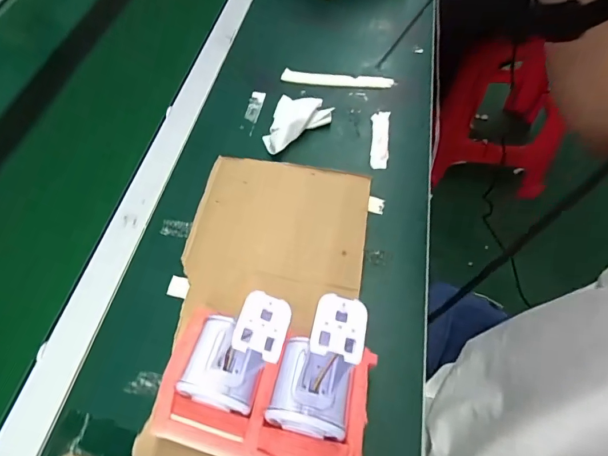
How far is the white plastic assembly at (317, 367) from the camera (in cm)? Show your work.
Opposite edges: (339, 296), (302, 435)
Actual span ≈ 8.8 cm
Span in the image = √((339 − 302)² + (435 − 296)²) = 144 px
Focal length ≈ 410 px
Distance from the camera = focal length × actual span / span in the image = 410 × 8.8 / 144 = 25.1 cm
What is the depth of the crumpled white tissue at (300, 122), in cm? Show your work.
Opposite edges: (265, 148), (331, 109)
Actual span ≈ 9.4 cm
Span in the image = √((331 − 265)² + (148 − 109)²) = 77 px
Distance from the camera = focal length × actual span / span in the image = 410 × 9.4 / 77 = 50.1 cm
